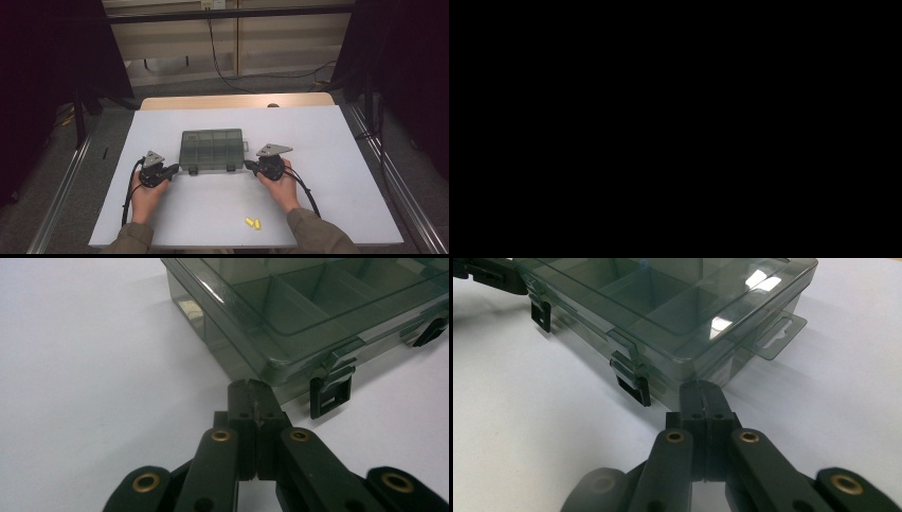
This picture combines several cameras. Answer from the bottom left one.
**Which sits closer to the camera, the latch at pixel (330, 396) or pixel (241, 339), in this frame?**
Pixel (241, 339)

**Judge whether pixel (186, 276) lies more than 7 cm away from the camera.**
Yep

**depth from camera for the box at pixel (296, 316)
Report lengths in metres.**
0.115 m

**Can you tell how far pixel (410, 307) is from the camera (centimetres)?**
12.7 cm

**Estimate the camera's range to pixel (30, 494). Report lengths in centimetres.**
9.8 cm

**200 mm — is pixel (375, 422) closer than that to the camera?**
Yep

